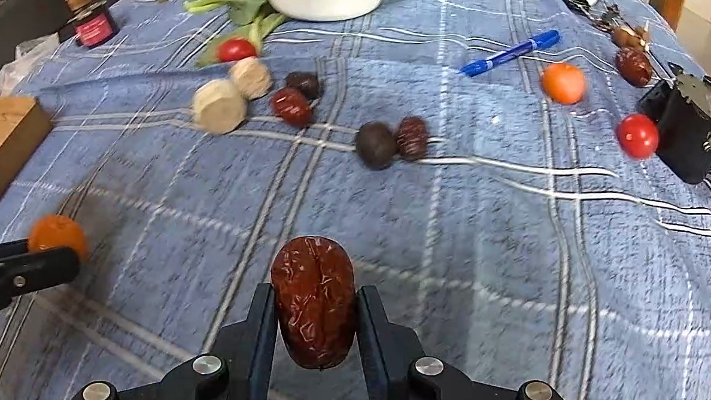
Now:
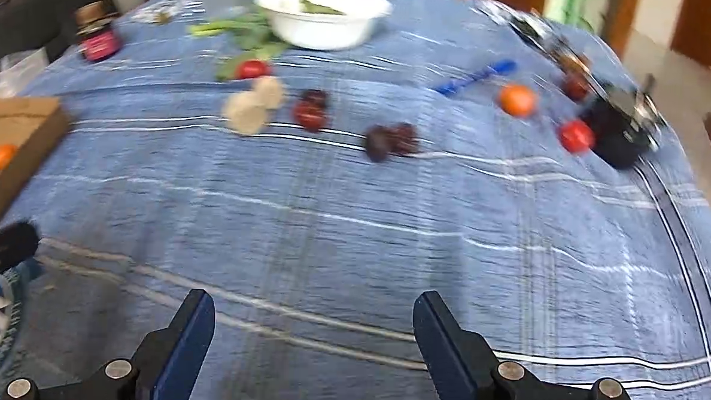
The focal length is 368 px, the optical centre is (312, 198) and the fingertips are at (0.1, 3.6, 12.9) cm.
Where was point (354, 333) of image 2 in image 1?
out of view
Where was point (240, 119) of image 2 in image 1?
[210, 114]
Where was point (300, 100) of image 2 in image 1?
[283, 87]
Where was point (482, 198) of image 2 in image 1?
[509, 227]
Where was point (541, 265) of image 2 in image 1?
[580, 335]
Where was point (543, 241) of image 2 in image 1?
[586, 297]
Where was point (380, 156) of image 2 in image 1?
[377, 161]
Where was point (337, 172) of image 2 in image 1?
[318, 185]
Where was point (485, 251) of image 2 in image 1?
[506, 310]
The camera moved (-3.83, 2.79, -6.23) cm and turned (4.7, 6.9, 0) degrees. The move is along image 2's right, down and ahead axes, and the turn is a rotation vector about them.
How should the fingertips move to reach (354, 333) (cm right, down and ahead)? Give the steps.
In image 1: out of view, so can't triangulate
Depth ≈ 18.0 cm
Right of the camera ≈ 2.2 cm
Down from the camera ≈ 6.9 cm
From the fingertips = (right, down, depth) - fingertips = (2.2, 6.9, 18.0) - (0.1, 3.6, 12.9) = (2.1, 3.3, 5.1) cm
Between the fingers? no
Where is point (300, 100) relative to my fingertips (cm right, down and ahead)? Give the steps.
In image 1: (283, 87)
Lens distortion: small
Without the rotation = (283, 87) rotated by (-4.7, -6.9, 0) degrees = (239, 118)
Disparity in x = 239 - 300 = -61 px
Pixels from centre = 239 - 312 = -73 px
Depth = (focal length * move right - pixels from centre * move ahead) / disparity = (368 * (-3.83) - (-73) * (-6.23)) / (-61) = (-1409.44 - 454.79) / (-61) = -1864.23 / (-61) = 30.6 cm
Right of the camera ≈ -1.0 cm
Down from the camera ≈ -8.3 cm
From the fingertips = (right, down, depth) - fingertips = (-1.0, -8.3, 30.6) - (0.1, 3.6, 12.9) = (-1.1, -11.9, 17.7) cm
Between the fingers? no
